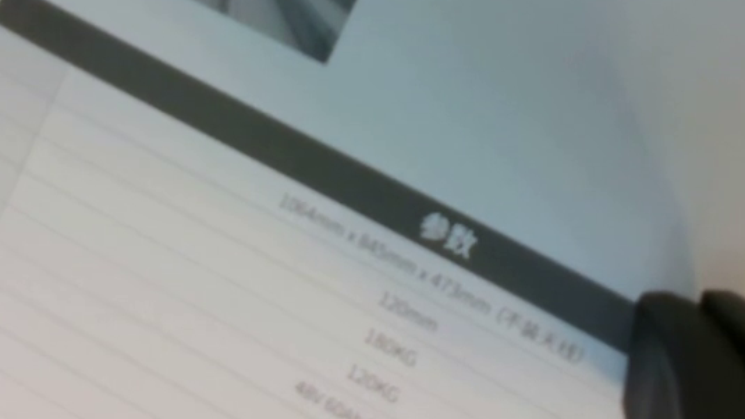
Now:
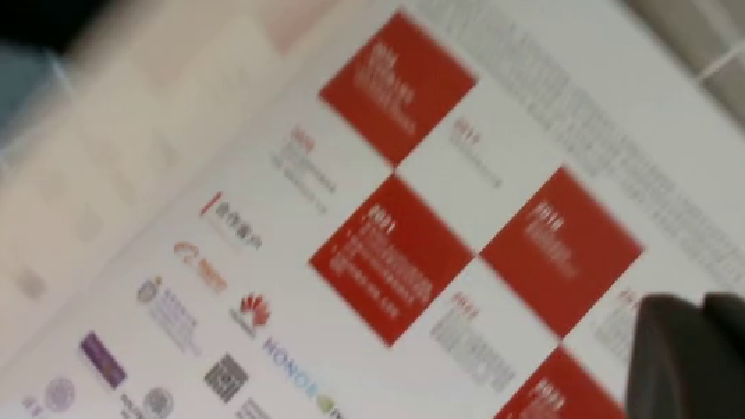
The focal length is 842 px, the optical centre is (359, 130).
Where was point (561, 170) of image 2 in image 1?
out of view
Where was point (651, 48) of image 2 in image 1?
out of view
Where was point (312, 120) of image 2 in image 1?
out of view
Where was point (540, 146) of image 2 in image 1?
out of view
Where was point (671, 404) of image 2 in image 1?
on the gripper
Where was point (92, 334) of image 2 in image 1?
out of view
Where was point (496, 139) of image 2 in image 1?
out of view
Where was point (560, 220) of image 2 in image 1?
out of view
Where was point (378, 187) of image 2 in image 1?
out of view
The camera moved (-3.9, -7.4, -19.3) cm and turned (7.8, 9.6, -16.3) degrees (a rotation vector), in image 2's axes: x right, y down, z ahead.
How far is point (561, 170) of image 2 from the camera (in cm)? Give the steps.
In image 1: out of view, so can't triangulate
Estimated depth ≈ 34.8 cm
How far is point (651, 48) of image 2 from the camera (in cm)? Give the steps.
In image 1: out of view, so can't triangulate
Estimated depth ≈ 35.6 cm
